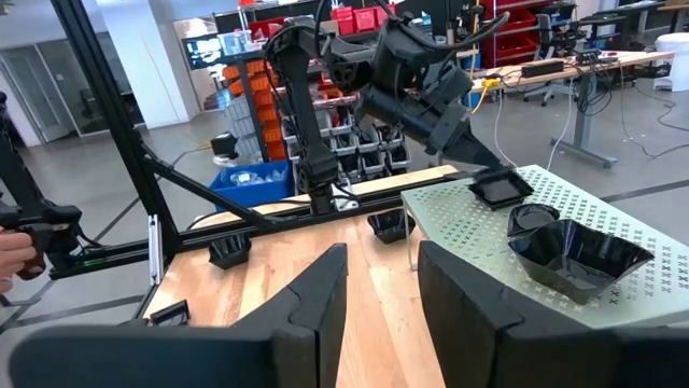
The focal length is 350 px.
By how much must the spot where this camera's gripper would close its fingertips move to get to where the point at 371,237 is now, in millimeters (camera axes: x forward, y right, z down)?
(618, 44, 70)

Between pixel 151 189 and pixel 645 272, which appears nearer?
pixel 645 272

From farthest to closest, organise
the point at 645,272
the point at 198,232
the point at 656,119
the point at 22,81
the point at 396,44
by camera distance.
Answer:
1. the point at 22,81
2. the point at 656,119
3. the point at 198,232
4. the point at 396,44
5. the point at 645,272

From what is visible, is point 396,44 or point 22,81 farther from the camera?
point 22,81

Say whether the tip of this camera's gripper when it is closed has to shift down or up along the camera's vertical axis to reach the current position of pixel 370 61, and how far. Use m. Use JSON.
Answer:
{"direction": "up", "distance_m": 0.204}

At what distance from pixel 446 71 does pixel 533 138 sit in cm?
319.1

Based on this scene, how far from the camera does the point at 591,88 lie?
8.197 feet

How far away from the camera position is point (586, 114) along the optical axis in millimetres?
2657

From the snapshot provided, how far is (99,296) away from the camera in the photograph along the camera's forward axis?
2.136m

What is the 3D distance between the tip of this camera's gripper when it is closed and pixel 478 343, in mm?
46

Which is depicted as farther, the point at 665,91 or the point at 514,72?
the point at 665,91

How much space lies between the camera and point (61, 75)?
511.7 cm

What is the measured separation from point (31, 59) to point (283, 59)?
632.1 cm

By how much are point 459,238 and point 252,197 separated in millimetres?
2009

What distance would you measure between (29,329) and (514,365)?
2730mm

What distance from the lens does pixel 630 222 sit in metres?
0.389

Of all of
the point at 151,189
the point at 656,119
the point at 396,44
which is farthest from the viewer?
the point at 656,119

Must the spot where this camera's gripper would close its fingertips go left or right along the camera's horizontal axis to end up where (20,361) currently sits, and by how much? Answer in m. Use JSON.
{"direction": "left", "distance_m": 0.045}

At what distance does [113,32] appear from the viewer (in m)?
4.630

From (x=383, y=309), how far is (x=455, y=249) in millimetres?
191

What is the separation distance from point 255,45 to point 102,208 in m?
2.190

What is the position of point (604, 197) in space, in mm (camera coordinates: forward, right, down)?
(2178, 1639, 15)

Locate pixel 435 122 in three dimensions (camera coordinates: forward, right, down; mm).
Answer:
(470, 121, -99)

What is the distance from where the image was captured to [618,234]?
0.376m

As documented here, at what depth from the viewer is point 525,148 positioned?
9.938ft

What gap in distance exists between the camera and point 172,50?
4.905 meters

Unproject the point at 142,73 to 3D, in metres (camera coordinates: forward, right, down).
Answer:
(4.874, -2.874, -1.720)
